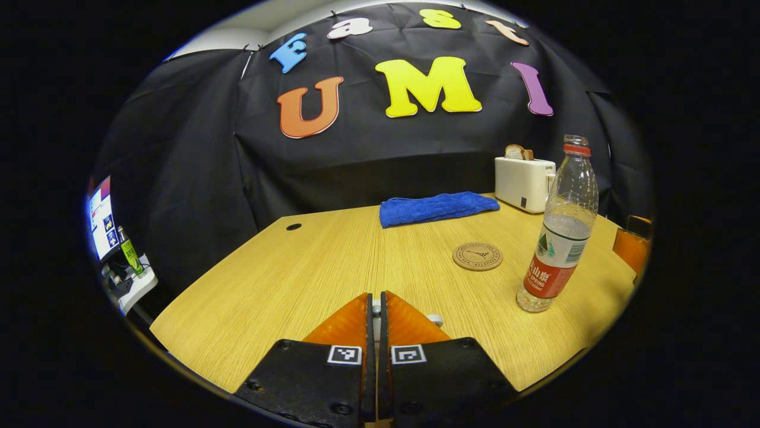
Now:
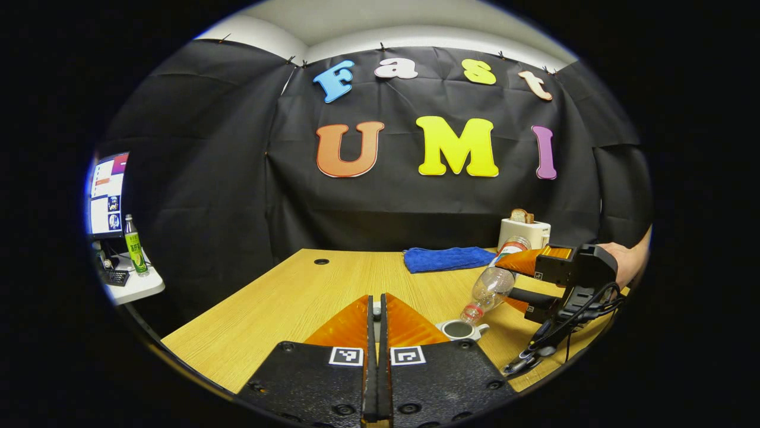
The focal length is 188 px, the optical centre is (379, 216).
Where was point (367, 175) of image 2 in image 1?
[332, 129]
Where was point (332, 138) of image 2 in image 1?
[292, 102]
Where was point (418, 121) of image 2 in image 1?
[377, 67]
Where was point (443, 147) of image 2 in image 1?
[410, 86]
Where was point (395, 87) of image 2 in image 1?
[350, 43]
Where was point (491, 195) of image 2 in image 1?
[477, 132]
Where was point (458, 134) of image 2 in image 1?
[425, 72]
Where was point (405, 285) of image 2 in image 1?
[375, 242]
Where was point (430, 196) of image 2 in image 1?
[404, 139]
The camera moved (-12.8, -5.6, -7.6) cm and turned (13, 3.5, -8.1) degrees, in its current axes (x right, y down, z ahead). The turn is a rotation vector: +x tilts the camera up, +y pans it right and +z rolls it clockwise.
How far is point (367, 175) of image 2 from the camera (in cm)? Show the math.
Same point in image 1: (332, 129)
Lens distortion: too large to triangulate
Estimated depth ≈ 76.8 cm
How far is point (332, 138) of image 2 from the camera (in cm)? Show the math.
Same point in image 1: (292, 102)
Lens distortion: too large to triangulate
Estimated depth ≈ 79.4 cm
